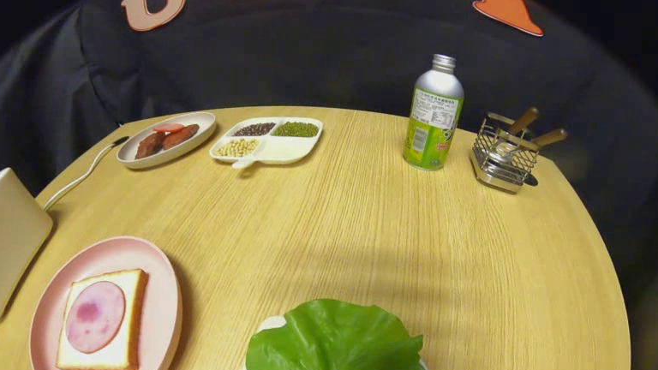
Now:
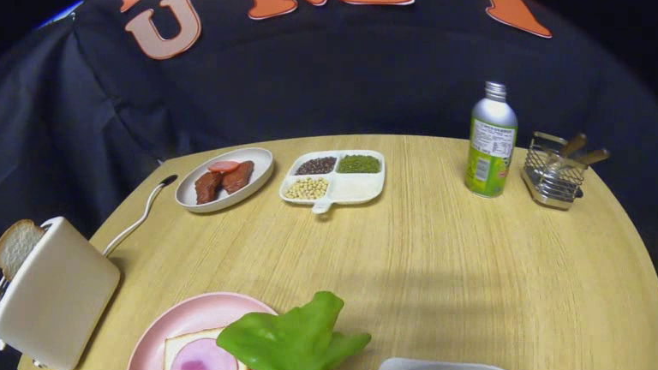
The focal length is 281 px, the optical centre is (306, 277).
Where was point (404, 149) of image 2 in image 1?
[350, 121]
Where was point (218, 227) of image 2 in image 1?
[147, 182]
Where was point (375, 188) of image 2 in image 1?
[303, 150]
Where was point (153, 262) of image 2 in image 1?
[84, 214]
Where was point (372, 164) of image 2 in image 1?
[309, 130]
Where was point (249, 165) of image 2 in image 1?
[194, 128]
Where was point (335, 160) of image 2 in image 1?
[274, 125]
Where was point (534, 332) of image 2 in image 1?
[454, 307]
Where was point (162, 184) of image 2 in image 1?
[113, 144]
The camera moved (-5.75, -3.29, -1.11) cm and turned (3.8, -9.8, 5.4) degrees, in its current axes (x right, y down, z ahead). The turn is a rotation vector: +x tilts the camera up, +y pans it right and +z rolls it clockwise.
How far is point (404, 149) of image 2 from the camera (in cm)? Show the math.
In image 1: (350, 121)
Lens distortion: too large to triangulate
Depth ≈ 45.5 cm
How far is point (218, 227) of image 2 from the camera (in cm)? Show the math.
In image 1: (147, 182)
Lens distortion: too large to triangulate
Depth ≈ 43.5 cm
